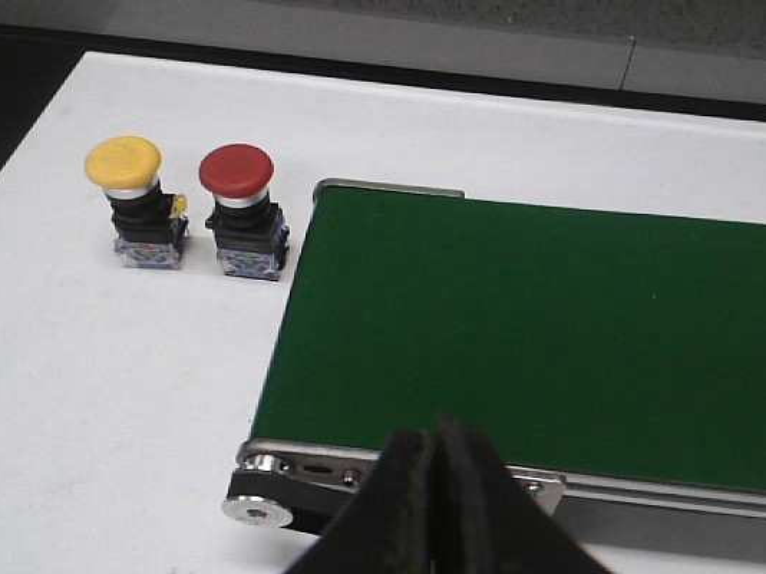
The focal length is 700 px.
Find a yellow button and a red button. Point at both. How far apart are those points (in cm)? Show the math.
Yellow button: pixel (122, 161), depth ~ 37.1 cm
Red button: pixel (237, 171), depth ~ 36.9 cm
Gap across the image ~ 6.0 cm
Depth gap = 37.1 - 36.9 = 0.2 cm
Straight-line distance = sqrt(gap across the image**2 + depth gap**2) = sqrt(6.0**2 + 0.2**2) = 6.0 cm
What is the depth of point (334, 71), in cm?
54.8
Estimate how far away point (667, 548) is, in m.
0.332
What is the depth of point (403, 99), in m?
0.532
